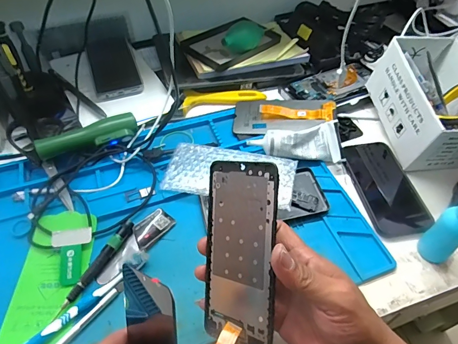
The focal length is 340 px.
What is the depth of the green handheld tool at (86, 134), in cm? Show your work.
Edge pixels: (36, 152), (136, 121)
Physical size parallel to the image plane ≈ 15.1 cm
Apparent size = √((136 - 36)² + (152 - 121)²) = 105 px
Distance = focal length × physical size / apparent size = 340 × 15.1 / 105 = 48.9 cm
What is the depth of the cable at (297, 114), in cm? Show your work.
Edge pixels: (260, 113), (335, 108)
Physical size parallel to the image plane ≈ 11.9 cm
Apparent size = √((335 - 260)² + (113 - 108)²) = 75 px
Distance = focal length × physical size / apparent size = 340 × 11.9 / 75 = 53.9 cm
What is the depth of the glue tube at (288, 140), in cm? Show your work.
Edge pixels: (247, 144), (337, 130)
Physical size parallel to the image plane ≈ 13.1 cm
Apparent size = √((337 - 247)² + (144 - 130)²) = 91 px
Distance = focal length × physical size / apparent size = 340 × 13.1 / 91 = 48.9 cm
